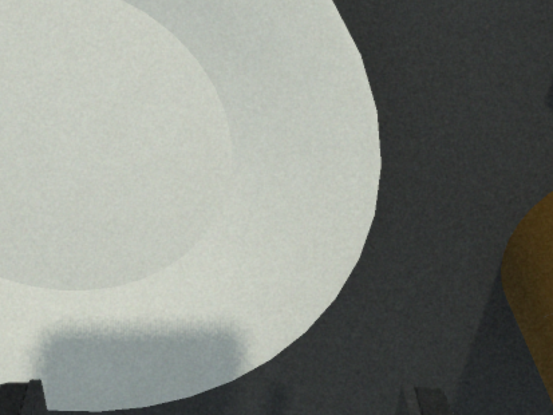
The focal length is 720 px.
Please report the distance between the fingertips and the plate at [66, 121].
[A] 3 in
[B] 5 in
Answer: B
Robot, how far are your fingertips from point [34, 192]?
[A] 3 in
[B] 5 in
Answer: B
